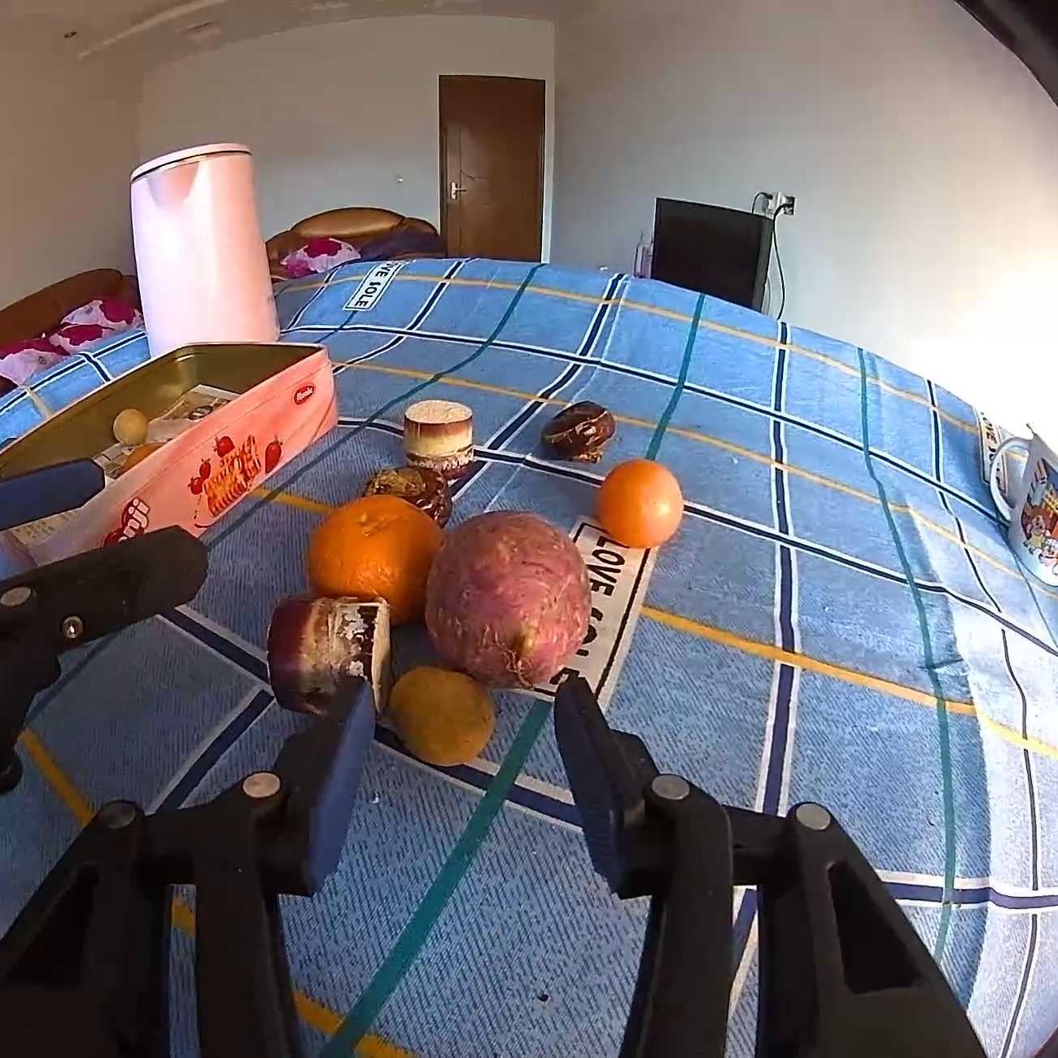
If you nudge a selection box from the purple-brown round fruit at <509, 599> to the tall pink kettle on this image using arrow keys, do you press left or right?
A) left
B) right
A)
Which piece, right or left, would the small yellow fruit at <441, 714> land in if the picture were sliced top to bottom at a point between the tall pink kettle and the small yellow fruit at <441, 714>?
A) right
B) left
A)
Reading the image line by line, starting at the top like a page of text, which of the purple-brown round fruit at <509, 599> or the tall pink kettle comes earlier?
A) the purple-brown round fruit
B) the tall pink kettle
B)
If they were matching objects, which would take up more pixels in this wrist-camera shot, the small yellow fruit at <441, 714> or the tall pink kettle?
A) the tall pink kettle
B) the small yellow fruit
B)
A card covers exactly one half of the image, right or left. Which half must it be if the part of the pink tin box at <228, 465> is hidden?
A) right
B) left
B)
